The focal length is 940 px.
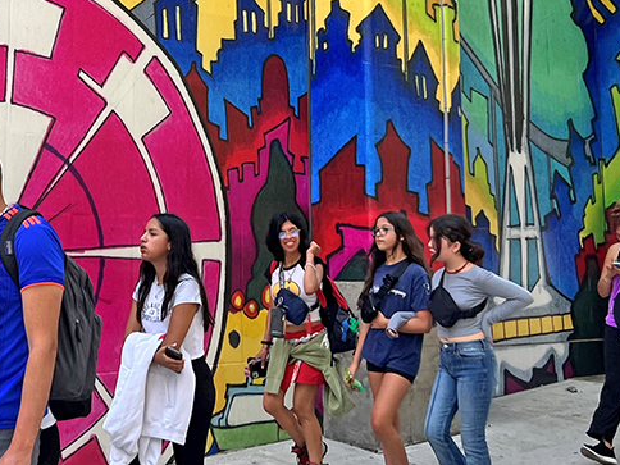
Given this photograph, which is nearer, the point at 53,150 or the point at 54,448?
the point at 54,448

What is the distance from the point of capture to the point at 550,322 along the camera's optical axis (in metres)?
9.66

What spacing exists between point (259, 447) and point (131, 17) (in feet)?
10.8

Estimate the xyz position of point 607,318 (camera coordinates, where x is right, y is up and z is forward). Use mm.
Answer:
(2014, -585, 6856)

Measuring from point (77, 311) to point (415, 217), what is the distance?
15.3 ft

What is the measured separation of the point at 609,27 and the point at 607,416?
4978 mm

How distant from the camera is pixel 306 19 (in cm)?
767

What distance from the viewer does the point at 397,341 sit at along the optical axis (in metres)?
5.40

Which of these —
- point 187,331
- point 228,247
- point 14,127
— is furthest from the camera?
point 228,247

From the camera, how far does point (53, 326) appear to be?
286 centimetres

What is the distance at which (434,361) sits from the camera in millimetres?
7566

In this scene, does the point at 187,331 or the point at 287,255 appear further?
the point at 287,255

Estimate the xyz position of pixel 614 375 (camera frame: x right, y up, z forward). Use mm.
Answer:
(2053, -979, 6861)

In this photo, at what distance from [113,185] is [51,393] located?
3439 millimetres

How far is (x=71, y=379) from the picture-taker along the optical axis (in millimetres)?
3089

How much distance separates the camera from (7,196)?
5.73 m

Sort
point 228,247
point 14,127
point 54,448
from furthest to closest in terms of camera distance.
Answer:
point 228,247, point 14,127, point 54,448

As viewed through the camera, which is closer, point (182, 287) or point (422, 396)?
point (182, 287)

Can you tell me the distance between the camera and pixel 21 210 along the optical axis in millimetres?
3077

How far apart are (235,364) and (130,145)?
5.96ft

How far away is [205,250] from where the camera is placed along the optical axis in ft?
22.6

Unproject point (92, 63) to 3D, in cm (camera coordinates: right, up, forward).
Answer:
(-149, 116, 628)

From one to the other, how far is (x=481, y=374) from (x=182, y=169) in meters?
2.68
